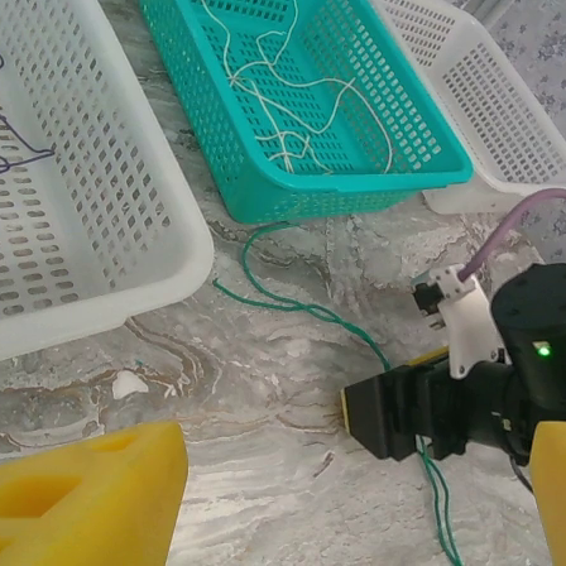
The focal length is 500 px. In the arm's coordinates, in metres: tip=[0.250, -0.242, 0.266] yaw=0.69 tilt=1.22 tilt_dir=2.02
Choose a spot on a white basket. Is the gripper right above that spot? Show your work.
White basket: at (87, 238)
Spot straight below the gripper: below the picture
Error right in the picture ~ -0.073 m
Error up in the picture ~ 0.193 m
Picture right, in the arm's axes = (cos(yaw), sin(yaw)) = (cos(0.69), sin(0.69)) = (0.771, 0.637)
Picture up, in the arm's axes = (-sin(yaw), cos(yaw)) = (-0.637, 0.771)
Move = error right * picture right + error up * picture up = -0.073 * (0.771, 0.637) + 0.193 * (-0.637, 0.771) = (-0.179, 0.102) m
Target = tip + move = (0.250, -0.242) + (-0.179, 0.102) = (0.071, -0.140) m
Distance to move = sqrt((-0.179)**2 + 0.102**2) = 0.206 m
Lined up (within 0.02 m)? 0.206 >= 0.02, so no
